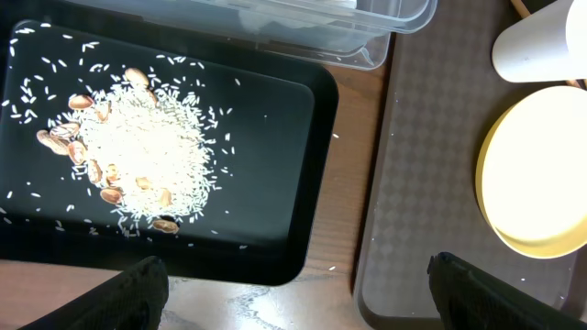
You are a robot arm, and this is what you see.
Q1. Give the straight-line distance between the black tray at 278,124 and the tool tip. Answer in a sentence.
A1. It measures 195 millimeters.

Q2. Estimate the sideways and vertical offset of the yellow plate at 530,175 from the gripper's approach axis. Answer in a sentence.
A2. It's 262 millimeters right and 82 millimeters down.

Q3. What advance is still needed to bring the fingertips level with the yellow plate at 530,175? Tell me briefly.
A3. Something like 220 millimeters.

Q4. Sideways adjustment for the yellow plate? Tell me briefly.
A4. Estimate: 262 millimeters right.

